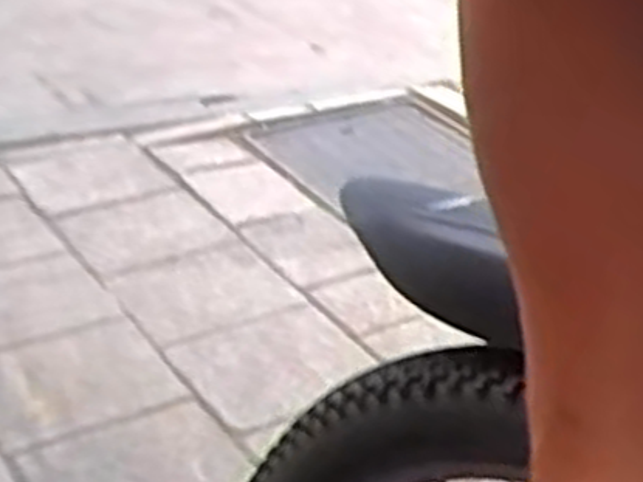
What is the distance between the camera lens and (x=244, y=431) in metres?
1.450

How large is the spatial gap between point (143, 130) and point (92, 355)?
2.449 ft

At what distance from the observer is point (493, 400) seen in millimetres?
489

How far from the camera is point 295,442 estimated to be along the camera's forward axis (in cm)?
62.2

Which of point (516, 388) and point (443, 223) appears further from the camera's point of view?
point (443, 223)

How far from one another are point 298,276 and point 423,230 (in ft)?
4.248

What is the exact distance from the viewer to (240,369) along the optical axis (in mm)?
1559

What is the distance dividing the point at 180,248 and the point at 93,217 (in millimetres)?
157

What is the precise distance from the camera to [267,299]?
1757mm

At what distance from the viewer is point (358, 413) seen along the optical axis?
1.881 ft

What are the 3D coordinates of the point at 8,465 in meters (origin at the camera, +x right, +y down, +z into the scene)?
(-0.361, 0.268, 1.391)

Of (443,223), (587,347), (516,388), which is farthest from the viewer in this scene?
(443,223)

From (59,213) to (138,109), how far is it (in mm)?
514

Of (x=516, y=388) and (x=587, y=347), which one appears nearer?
(x=587, y=347)

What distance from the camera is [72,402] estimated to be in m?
1.494

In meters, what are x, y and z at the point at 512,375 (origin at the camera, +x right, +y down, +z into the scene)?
(0.084, 0.059, 0.485)

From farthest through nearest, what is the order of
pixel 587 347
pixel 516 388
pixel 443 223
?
pixel 443 223
pixel 516 388
pixel 587 347

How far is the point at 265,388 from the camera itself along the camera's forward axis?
1534mm

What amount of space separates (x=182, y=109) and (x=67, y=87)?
26.7cm

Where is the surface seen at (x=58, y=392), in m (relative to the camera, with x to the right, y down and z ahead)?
(-0.329, 0.198, 1.507)

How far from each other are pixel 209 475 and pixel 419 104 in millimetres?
1116

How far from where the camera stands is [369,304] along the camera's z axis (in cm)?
174.2
